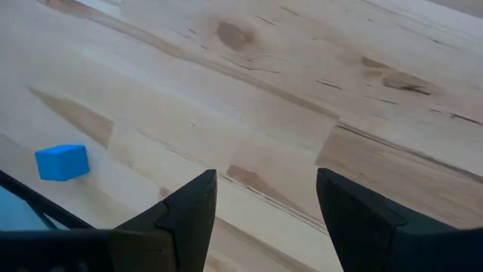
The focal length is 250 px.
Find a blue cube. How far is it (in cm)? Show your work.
Position in the image: (63, 165)
Edges: (59, 146), (66, 180)
Size in pixels = sqrt((66 - 59)**2 + (180 - 146)**2) = 35 px
Real size ~ 3.5 cm
Depth = focal length * real size / size in pixels = 250 * 3.5 / 35 = 25.0 cm
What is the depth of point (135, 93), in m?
0.23
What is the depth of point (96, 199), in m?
0.28
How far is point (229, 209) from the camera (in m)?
0.23
